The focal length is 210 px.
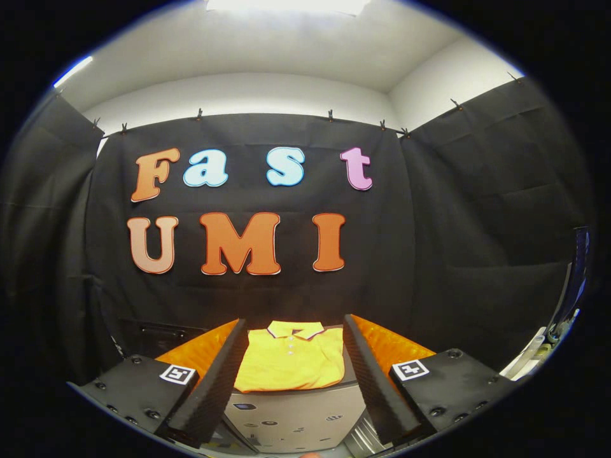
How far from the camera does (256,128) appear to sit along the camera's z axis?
44.05 inches

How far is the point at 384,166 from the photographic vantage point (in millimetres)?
1266

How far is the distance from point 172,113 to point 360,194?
2.10 m

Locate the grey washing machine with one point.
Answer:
(296, 413)

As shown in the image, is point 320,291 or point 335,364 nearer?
point 335,364

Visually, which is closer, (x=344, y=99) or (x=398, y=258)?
(x=398, y=258)

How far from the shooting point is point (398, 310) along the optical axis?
1.10m

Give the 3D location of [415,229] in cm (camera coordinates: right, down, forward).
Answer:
(70.7, -0.4, 120.5)

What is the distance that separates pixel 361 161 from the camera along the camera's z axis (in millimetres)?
1214

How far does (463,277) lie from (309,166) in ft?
3.68

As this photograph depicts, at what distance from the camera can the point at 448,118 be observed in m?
0.96

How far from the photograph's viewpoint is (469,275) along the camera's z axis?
2.762 ft

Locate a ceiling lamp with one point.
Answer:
(282, 5)

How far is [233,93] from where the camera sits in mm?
1771

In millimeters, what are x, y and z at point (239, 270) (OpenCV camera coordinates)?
(-304, 220, 914)

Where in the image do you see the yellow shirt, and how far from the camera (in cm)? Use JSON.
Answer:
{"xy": [292, 360], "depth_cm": 39.1}

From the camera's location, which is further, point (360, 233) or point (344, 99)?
point (344, 99)

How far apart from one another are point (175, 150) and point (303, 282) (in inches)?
44.01

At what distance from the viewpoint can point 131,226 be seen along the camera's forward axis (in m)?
0.83

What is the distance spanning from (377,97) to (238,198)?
2.92m
